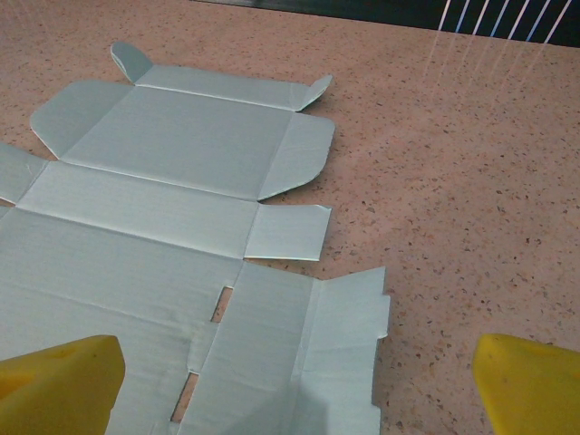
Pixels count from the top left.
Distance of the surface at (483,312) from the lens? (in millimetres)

182 mm

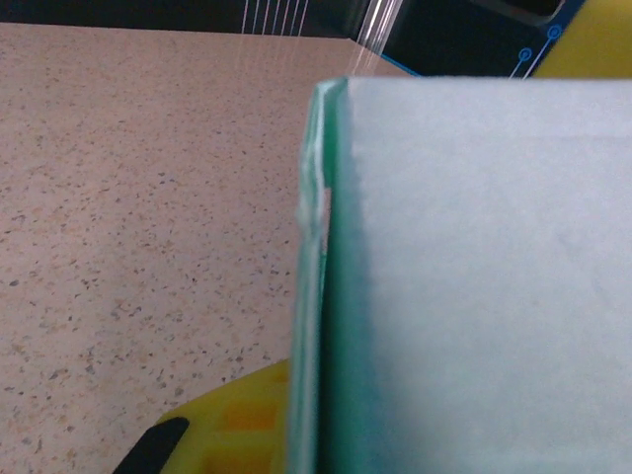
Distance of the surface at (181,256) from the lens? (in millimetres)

209 mm

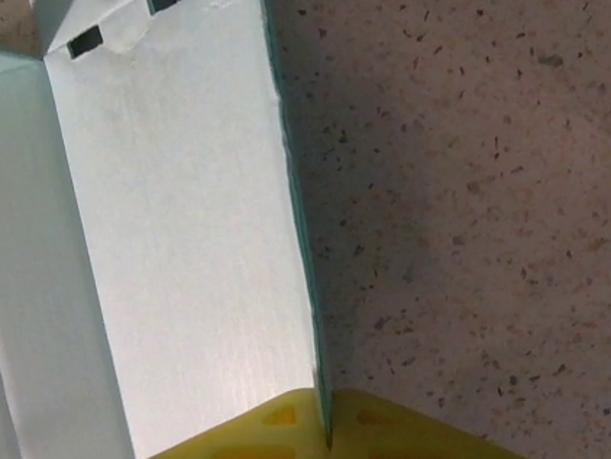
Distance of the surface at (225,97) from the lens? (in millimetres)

146 mm

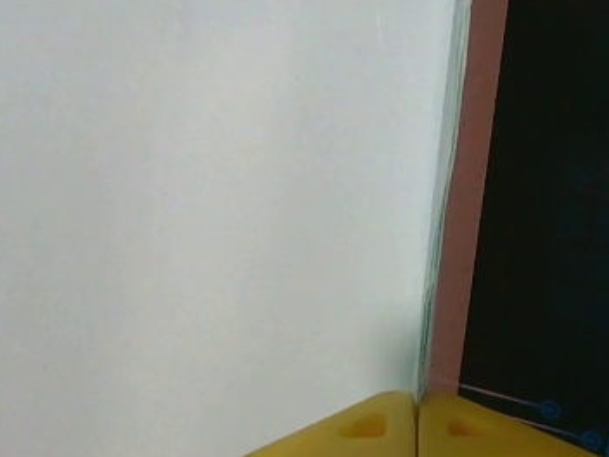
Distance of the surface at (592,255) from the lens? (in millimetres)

539 mm

